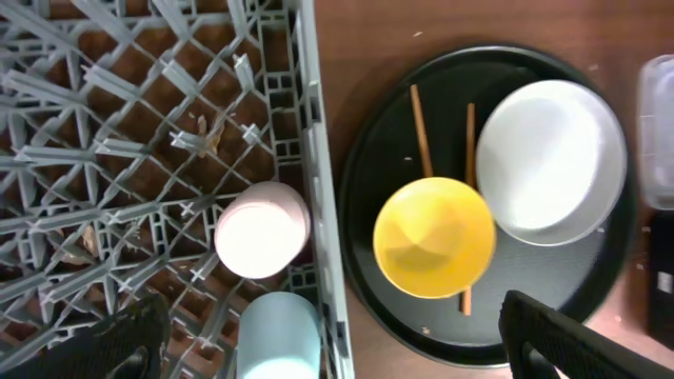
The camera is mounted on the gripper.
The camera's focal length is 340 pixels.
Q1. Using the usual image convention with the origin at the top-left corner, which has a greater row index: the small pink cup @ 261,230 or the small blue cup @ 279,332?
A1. the small blue cup

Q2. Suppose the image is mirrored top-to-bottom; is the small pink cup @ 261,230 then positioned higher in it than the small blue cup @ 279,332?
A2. no

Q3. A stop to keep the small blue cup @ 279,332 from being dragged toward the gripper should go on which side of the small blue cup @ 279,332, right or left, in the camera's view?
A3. right

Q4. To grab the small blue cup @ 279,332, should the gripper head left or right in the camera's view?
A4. left

